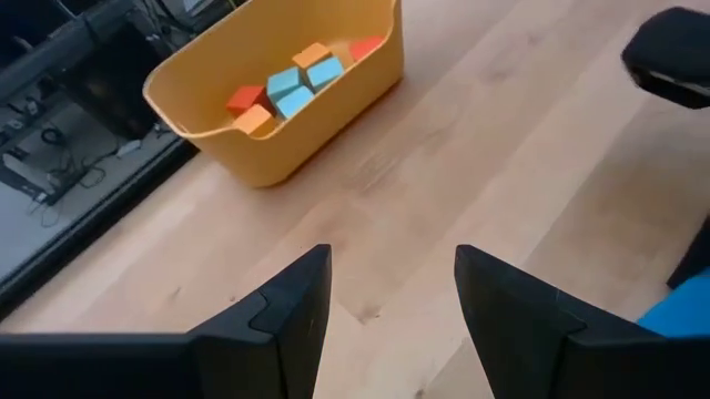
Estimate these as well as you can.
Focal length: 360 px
How far into the scene is the yellow tray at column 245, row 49, counting from the camera? A rough figure will do. 342 millimetres
Where's the red block at column 250, row 94 relative to the claw, left or right? left
Checking alignment with the yellow tray: does the arm go left or right? left
Along the gripper's axis, how far is the red block at column 250, row 94 ahead of the jaws? A rough figure will do. 245 millimetres
Which way, up or down in the wrist camera picture, should the jaws move so they point straight at the red block at column 250, row 94? up
